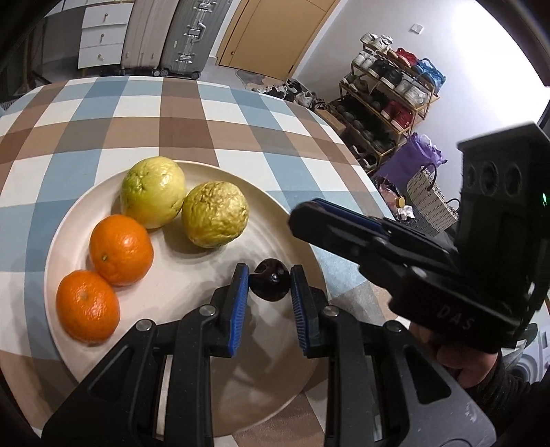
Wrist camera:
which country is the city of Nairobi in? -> Nairobi is in Kenya.
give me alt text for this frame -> A black robotic gripper holds a small dark round fruit over a plate on a checkered tablecloth.
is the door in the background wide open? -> No, the door looks closed.
How much depth separates the cream plate seen at 182,272 from the basket seen at 430,203? Measure in cm. Number only. -> 75.1
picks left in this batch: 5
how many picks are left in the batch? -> There are 5 picks left in the batch.
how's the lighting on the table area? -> Bright and fairly even
